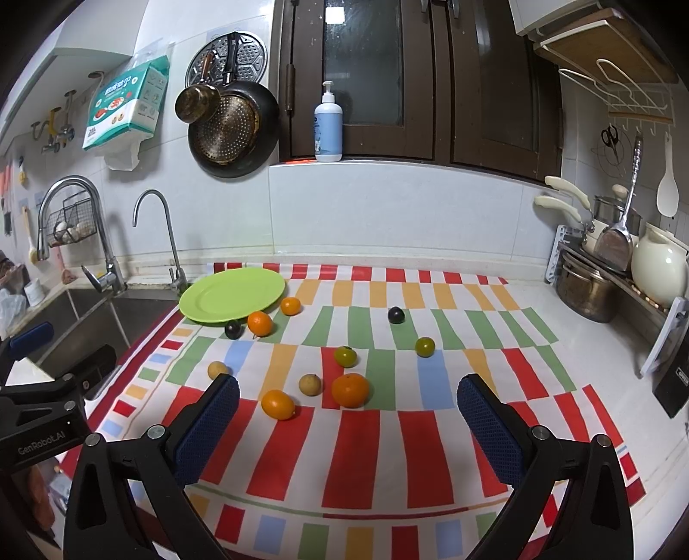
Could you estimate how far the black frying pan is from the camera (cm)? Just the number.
42.5
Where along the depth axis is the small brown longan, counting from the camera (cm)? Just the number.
29.3
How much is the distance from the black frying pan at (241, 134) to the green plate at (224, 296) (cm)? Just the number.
32.9
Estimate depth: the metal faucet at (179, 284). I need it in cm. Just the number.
51.6
